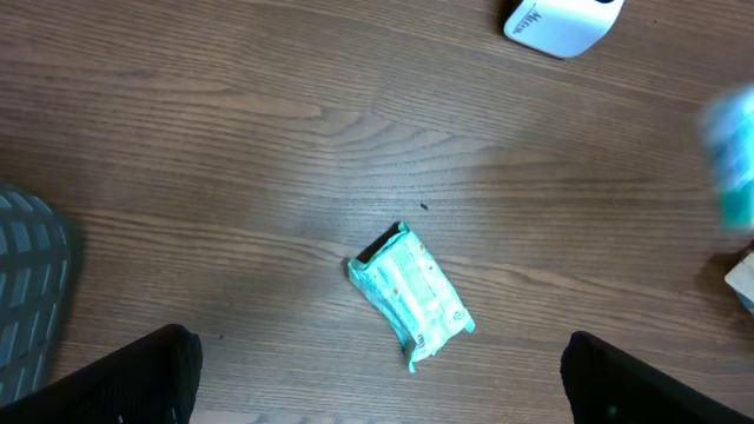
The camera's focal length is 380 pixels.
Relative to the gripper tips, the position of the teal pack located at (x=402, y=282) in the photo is higher.
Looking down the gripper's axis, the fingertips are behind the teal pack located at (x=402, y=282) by 21 cm.
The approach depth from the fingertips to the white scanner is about 33 cm.
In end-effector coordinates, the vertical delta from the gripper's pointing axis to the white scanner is 7 cm up.
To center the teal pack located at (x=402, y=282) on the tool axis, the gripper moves 2 cm right and 13 cm down.
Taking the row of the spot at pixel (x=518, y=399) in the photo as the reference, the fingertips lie above it.
